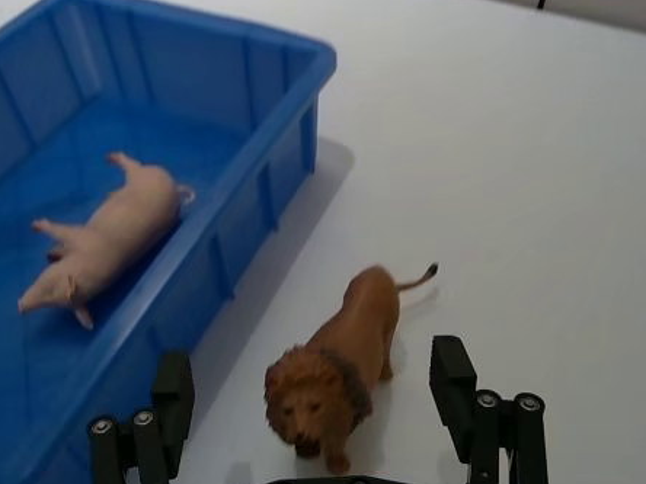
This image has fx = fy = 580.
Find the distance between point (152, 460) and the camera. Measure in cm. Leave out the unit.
13.9

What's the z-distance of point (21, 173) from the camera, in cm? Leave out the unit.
32.2

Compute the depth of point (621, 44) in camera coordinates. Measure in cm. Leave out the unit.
41.7

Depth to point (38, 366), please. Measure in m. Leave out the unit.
0.249

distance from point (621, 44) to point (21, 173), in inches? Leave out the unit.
16.4

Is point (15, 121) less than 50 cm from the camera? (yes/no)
Yes

